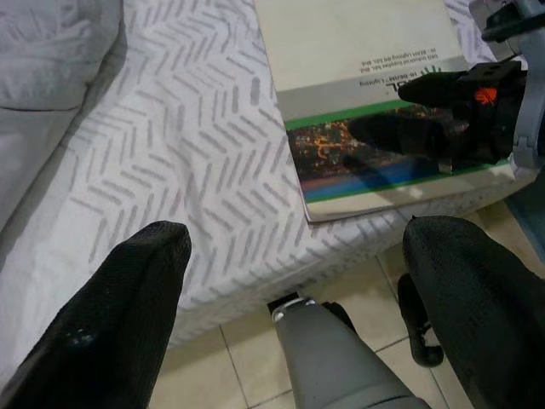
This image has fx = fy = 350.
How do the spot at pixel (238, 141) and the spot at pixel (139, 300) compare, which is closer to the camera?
spot at pixel (139, 300)
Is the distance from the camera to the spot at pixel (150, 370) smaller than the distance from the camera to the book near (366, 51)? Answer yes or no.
yes
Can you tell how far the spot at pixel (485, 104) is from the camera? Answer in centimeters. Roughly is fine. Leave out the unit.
21
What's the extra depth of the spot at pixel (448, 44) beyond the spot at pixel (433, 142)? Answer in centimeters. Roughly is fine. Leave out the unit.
11
